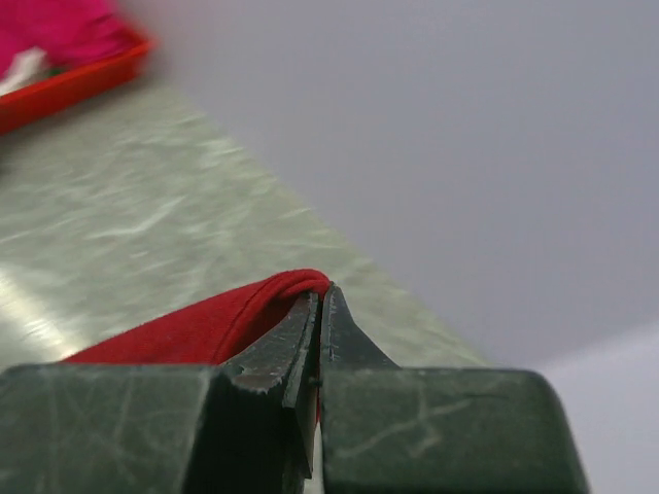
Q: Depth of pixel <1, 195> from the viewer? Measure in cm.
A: 55.6
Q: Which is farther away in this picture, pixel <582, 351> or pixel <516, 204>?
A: pixel <582, 351>
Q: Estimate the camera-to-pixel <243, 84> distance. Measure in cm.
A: 70.3
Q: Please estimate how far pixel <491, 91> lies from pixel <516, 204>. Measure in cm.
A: 16.1
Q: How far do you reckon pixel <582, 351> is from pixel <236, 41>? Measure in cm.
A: 75.3
